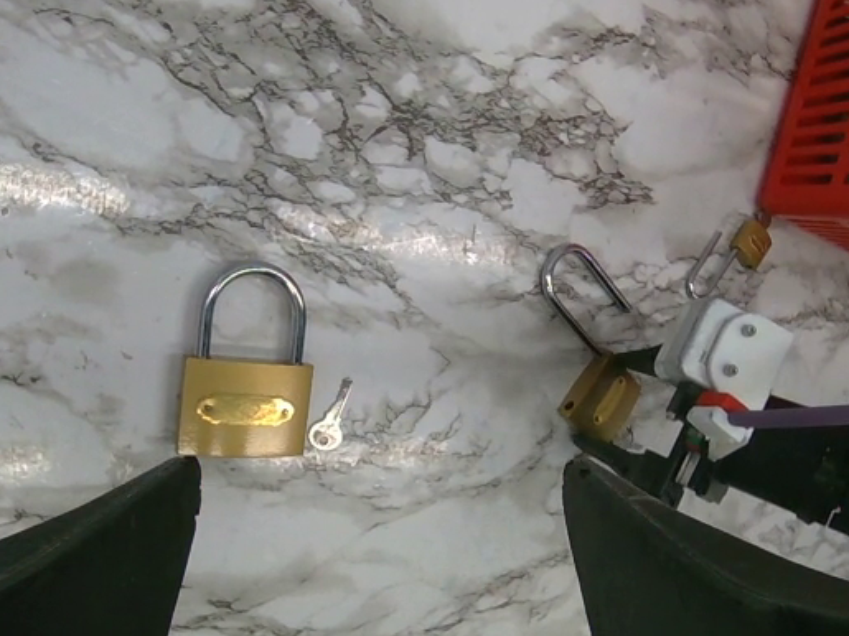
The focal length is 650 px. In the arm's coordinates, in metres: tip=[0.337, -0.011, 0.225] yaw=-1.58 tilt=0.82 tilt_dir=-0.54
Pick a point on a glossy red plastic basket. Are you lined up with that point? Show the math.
Glossy red plastic basket: pixel (848, 177)
Where the gripper would land, going straight down: (206, 358)
Gap right in the image ≈ 0.412 m
Gap up in the image ≈ 0.101 m
Image right, in the arm's axes = (cos(yaw), sin(yaw)) = (cos(-1.58), sin(-1.58)) = (-0.009, -1.000)
Image up, in the arm's axes = (-sin(yaw), cos(yaw)) = (1.000, -0.009)
Move = gap right × image right + gap up × image up = 0.412 × (-0.009, -1.000) + 0.101 × (1.000, -0.009) = (0.097, -0.413) m
Goal = tip + move = (0.337, -0.011) + (0.097, -0.413) = (0.434, -0.424) m
Length of the move = √(0.097² + (-0.413)²) = 0.424 m
Lined up (within 0.02 m)? 0.424 ≥ 0.02, so no
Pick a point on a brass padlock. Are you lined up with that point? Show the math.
Brass padlock: pixel (246, 407)
Where the gripper would land, going straight down: (206, 358)
Gap right in the image ≈ 0.018 m
Gap up in the image ≈ -0.027 m
Image right, in the arm's axes = (cos(yaw), sin(yaw)) = (cos(-1.58), sin(-1.58)) = (-0.009, -1.000)
Image up, in the arm's axes = (-sin(yaw), cos(yaw)) = (1.000, -0.009)
Move = gap right × image right + gap up × image up = 0.018 × (-0.009, -1.000) + (-0.027) × (1.000, -0.009) = (-0.027, -0.018) m
Goal = tip + move = (0.337, -0.011) + (-0.027, -0.018) = (0.310, -0.029) m
Length of the move = √((-0.027)² + (-0.018)²) = 0.032 m
Lined up (within 0.02 m)? 0.032 ≥ 0.02, so no
